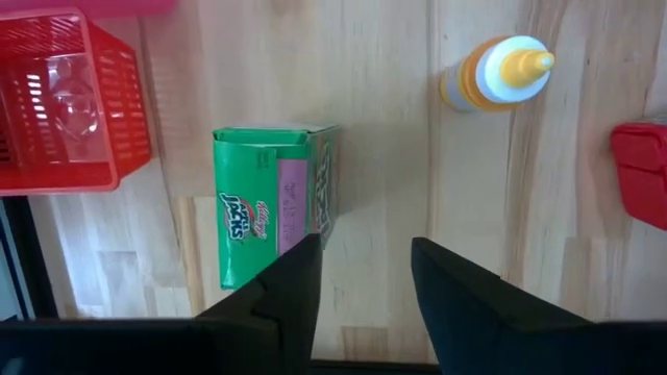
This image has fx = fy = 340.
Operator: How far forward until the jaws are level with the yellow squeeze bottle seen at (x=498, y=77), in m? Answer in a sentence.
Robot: In the pointing direction, the distance still to close between the jaws and the yellow squeeze bottle seen at (x=498, y=77) is 0.055m.
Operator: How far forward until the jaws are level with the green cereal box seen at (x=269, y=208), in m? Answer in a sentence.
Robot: In the pointing direction, the distance still to close between the jaws and the green cereal box seen at (x=269, y=208) is 0.032m.
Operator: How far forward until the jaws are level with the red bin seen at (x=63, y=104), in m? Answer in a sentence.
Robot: In the pointing direction, the distance still to close between the jaws and the red bin seen at (x=63, y=104) is 0.181m.
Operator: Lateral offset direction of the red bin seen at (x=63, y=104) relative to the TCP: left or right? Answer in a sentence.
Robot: To line up with the red bin seen at (x=63, y=104), the gripper must shift left.
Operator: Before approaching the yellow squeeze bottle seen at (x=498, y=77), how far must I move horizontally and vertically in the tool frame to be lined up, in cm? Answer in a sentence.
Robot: Aligning the claw with the yellow squeeze bottle seen at (x=498, y=77) in gripper coordinates takes 5.9cm to the right and 5.2cm up.
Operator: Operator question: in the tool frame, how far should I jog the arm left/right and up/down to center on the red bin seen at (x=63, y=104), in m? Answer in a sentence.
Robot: To line the gripper up with the red bin seen at (x=63, y=104) in its own frame, it should move 0.233m to the left and 0.029m up.
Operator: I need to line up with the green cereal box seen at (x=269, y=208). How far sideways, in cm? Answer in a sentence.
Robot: The arm's lateral step to align the jaws with the green cereal box seen at (x=269, y=208) is 3.8cm to the left.
